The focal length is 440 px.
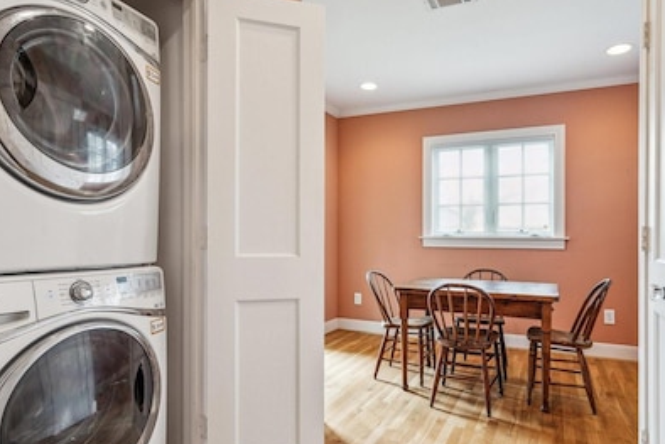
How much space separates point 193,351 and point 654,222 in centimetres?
171

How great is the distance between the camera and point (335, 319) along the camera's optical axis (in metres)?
5.01

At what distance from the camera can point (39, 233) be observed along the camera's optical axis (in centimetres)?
124

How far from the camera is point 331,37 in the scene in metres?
3.35

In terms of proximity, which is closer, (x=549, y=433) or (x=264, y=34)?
(x=264, y=34)

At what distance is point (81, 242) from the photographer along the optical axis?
135 centimetres

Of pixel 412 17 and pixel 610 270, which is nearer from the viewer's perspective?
pixel 412 17

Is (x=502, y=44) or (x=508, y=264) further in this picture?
(x=508, y=264)

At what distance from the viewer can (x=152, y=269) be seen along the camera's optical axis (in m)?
1.57

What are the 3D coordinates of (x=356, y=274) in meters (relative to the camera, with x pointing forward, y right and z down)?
(5.00, 0.29, 0.62)

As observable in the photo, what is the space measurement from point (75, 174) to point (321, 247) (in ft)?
2.84

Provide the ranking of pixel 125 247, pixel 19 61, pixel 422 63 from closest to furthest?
pixel 19 61 < pixel 125 247 < pixel 422 63

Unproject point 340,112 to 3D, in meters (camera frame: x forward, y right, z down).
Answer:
(5.12, 0.10, -1.23)

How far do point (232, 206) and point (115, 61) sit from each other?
0.58 m

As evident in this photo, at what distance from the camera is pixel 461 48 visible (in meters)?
3.45

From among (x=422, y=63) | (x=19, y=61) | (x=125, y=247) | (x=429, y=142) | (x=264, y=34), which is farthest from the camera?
(x=429, y=142)

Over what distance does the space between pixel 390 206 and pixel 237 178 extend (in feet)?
11.0

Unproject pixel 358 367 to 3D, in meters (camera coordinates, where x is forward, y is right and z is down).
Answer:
(3.59, 0.23, 1.23)

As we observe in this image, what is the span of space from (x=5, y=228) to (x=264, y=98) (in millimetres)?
947

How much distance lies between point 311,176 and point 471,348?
1.64 metres

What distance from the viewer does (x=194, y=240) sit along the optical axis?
1.70 meters

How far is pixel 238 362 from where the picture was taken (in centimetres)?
166

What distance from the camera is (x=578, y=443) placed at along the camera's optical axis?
7.10 ft
